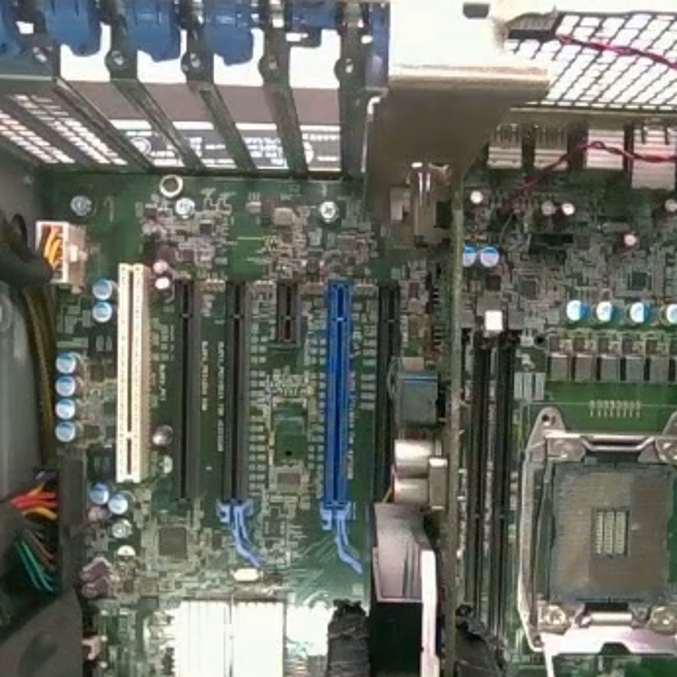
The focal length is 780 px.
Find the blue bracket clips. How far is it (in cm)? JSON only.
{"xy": [136, 26], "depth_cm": 19.0}
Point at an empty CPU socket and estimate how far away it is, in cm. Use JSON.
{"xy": [605, 526], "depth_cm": 32.2}
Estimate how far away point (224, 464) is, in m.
0.314
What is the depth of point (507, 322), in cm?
30.4
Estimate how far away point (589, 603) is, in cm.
32.2
